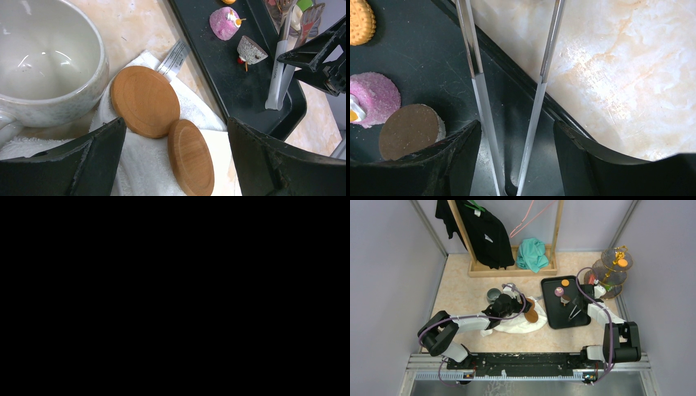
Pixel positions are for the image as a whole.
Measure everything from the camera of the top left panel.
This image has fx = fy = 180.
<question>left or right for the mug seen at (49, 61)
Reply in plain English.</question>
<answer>Going by the photo, left.</answer>
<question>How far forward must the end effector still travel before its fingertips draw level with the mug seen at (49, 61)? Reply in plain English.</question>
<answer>Approx. 0.060 m.</answer>
